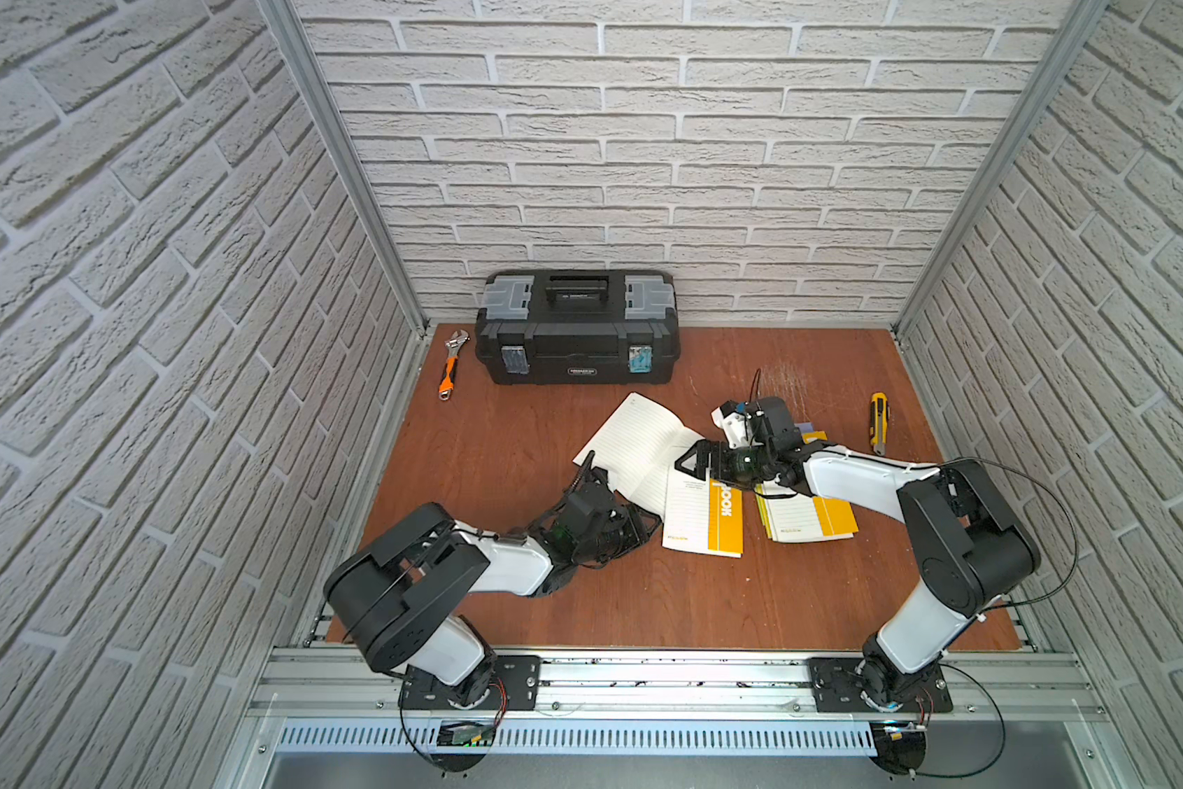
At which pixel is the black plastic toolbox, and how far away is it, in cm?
(534, 326), 98.0 cm
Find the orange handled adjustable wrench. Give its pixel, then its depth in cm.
(448, 378), 110.8 cm
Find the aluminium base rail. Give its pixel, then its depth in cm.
(599, 721), 73.1 cm
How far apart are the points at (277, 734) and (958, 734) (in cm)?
96.5
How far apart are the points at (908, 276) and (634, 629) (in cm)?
95.9
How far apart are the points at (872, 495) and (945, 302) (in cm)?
72.9
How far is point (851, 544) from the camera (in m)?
0.894
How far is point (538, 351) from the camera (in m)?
1.009
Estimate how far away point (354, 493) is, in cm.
99.7
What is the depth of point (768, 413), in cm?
75.7
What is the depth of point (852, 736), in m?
0.722
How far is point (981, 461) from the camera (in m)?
0.992
